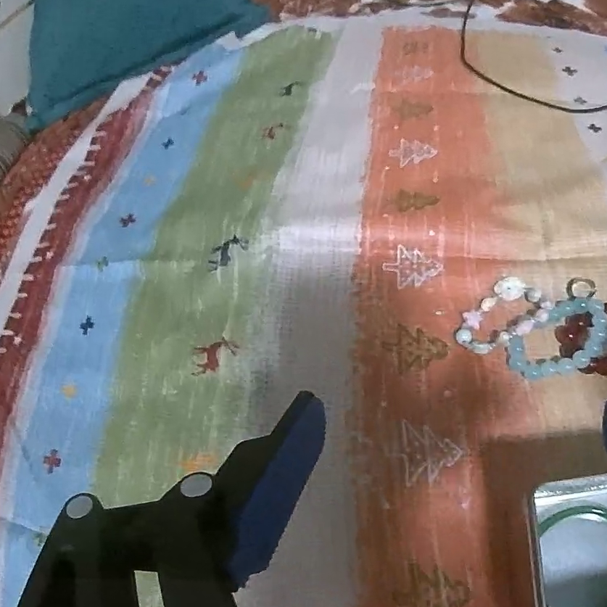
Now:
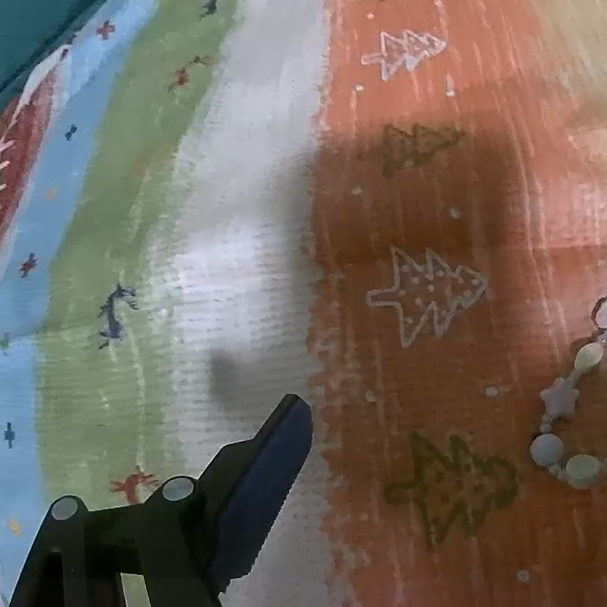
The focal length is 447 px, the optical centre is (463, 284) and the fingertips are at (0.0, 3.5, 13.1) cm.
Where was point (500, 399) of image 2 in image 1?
[442, 316]
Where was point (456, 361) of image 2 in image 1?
[423, 299]
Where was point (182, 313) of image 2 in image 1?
[277, 257]
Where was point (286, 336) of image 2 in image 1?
[338, 275]
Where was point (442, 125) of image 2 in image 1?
[429, 195]
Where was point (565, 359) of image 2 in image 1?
[476, 303]
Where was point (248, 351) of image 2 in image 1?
[316, 279]
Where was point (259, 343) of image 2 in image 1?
[322, 278]
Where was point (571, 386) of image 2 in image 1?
[478, 315]
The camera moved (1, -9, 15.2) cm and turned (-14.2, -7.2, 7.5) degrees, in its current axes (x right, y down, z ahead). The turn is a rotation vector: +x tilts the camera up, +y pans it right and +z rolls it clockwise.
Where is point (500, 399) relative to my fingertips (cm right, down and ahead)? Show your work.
In image 1: (442, 316)
Lens distortion: small
Without the rotation = (442, 316) rotated by (14.2, 7.2, -7.5) degrees = (496, 203)
Parallax in y = 203 - 399 = -196 px
Pixels from centre = 203 - 284 = -81 px
Depth = (focal length × move down - pixels from centre × move ahead) / parallax = (447 × (-9) - (-81) × 15.2) / (-196) = (-4023 - (-1231.2)) / (-196) = -2791.8 / (-196) = 14.2 cm
Right of the camera = (x - centre x) × depth / focal length = (500 - 463) × 14.2 / 447 = 1.2 cm
Down from the camera = (y - centre y) × depth / focal length = (399 - 284) × 14.2 / 447 = 3.7 cm
From the fingertips = (right, down, depth) - fingertips = (1.2, 3.7, 14.2) - (0.0, 3.5, 13.1) = (1.2, 0.2, 1.1) cm
Would the fingertips close on that exact spot? maybe
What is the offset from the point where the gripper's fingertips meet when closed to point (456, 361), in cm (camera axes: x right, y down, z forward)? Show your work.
In image 1: (423, 299)
Lens distortion: small
Without the rotation = (423, 299) rotated by (14.2, 7.2, -7.5) degrees = (474, 189)
Parallax in y = 189 - 361 = -172 px
Pixels from centre = 189 - 284 = -95 px
Depth = (focal length × move down - pixels from centre × move ahead) / parallax = (447 × (-9) - (-95) × 15.2) / (-172) = (-4023 - (-1444)) / (-172) = -2579 / (-172) = 15.0 cm
Right of the camera = (x - centre x) × depth / focal length = (456 - 463) × 15.0 / 447 = -0.2 cm
Down from the camera = (y - centre y) × depth / focal length = (361 - 284) × 15.0 / 447 = 2.6 cm
From the fingertips = (right, down, depth) - fingertips = (-0.2, 2.6, 15.0) - (0.0, 3.5, 13.1) = (-0.2, -0.9, 1.9) cm
Would the fingertips close on that exact spot? no
